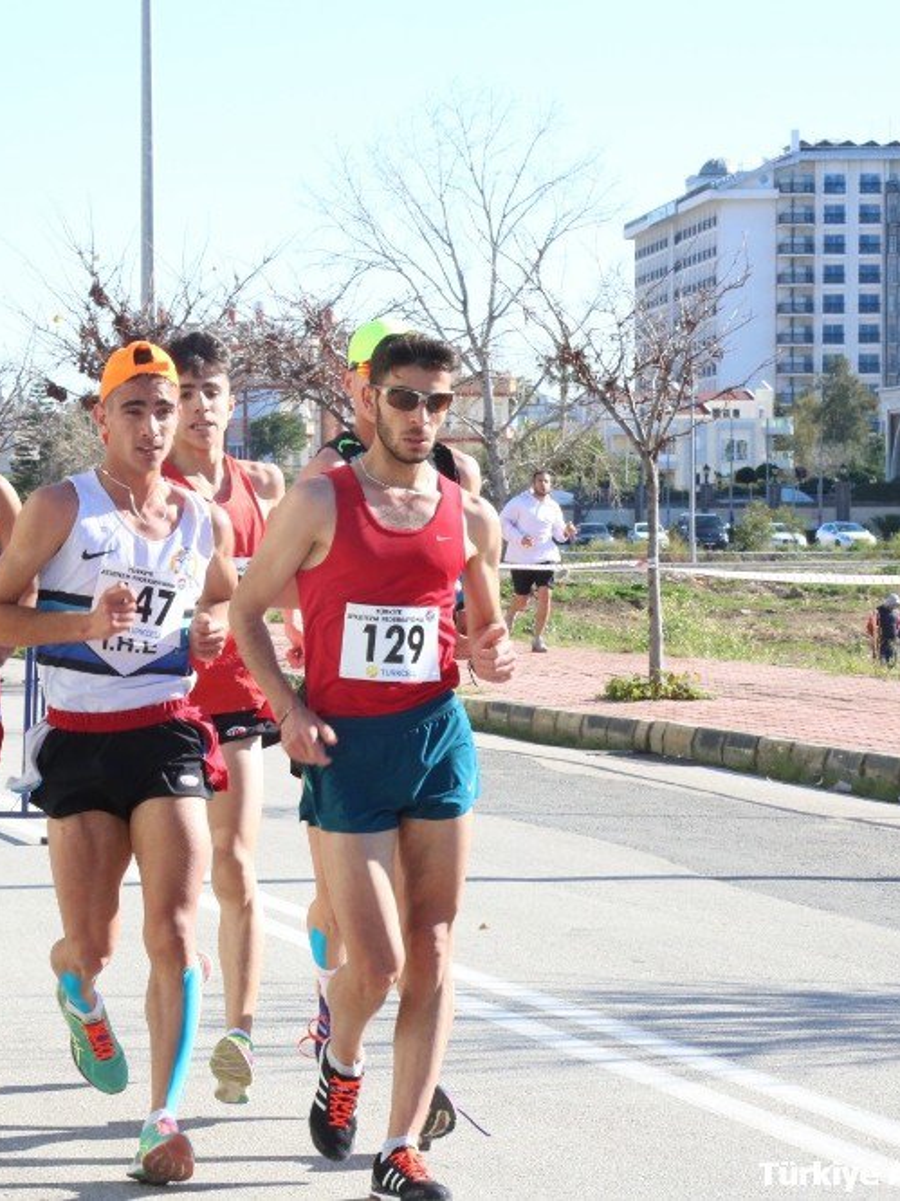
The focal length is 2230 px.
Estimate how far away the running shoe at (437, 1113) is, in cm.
522.7
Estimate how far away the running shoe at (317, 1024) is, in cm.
602.0
